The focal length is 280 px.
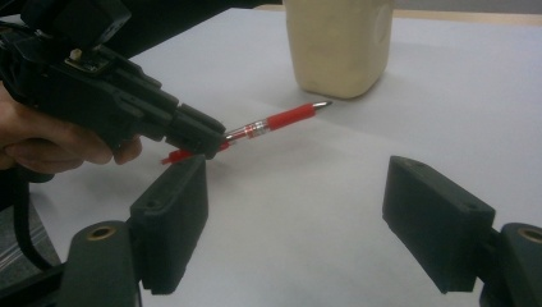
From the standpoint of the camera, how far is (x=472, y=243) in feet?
0.222

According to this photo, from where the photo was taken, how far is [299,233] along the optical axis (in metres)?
0.187

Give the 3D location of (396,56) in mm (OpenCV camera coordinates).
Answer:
(154, -118, 337)

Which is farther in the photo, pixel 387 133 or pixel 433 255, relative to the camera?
pixel 387 133

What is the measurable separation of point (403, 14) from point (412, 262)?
464 mm

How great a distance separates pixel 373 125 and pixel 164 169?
0.198 meters

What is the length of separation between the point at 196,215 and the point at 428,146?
0.674 feet

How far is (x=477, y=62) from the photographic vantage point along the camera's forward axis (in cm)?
29.8

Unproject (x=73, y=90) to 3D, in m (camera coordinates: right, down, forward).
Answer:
(-0.117, -0.037, 0.163)

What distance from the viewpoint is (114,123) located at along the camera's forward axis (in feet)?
0.578

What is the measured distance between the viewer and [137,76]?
21.7 cm

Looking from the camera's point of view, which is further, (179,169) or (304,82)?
(304,82)

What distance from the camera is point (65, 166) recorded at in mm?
220

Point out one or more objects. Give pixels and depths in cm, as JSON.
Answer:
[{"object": "cream cup", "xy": [339, 44], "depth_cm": 24.4}, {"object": "pen", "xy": [281, 119], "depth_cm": 22.8}]

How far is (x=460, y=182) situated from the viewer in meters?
0.193

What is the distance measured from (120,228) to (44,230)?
0.246m

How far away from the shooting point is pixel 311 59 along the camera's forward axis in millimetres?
274

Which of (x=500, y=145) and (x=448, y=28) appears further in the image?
(x=448, y=28)
